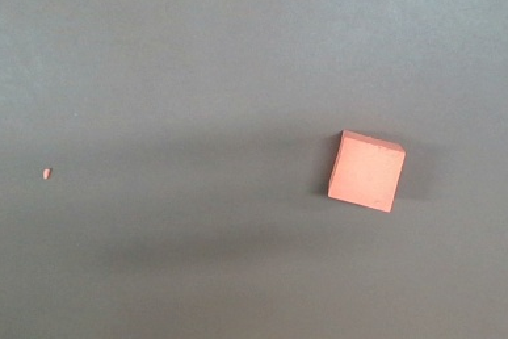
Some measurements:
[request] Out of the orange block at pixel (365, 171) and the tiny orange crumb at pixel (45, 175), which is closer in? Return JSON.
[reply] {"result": "orange block"}
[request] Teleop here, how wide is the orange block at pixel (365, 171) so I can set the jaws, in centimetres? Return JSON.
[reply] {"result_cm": 6.6}
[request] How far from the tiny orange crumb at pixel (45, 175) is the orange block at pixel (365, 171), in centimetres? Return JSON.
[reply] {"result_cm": 35.4}
